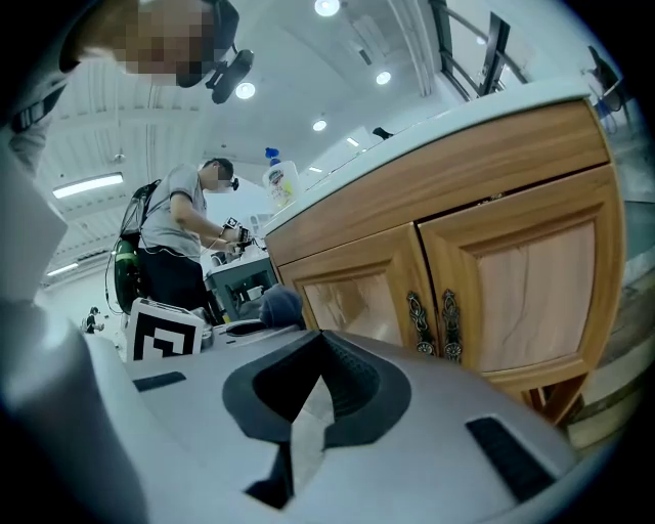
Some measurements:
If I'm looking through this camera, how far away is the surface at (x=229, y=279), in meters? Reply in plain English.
Along the camera's viewing axis, the surface at (x=229, y=279) is 0.840 meters out.

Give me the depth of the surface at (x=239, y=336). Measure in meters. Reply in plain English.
In this image, the depth of the surface at (x=239, y=336) is roughly 0.161 meters.

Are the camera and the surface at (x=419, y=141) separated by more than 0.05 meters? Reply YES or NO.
YES

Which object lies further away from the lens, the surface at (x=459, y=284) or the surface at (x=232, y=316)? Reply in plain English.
Seen from the camera, of the surface at (x=459, y=284) and the surface at (x=232, y=316) the further one is the surface at (x=232, y=316).

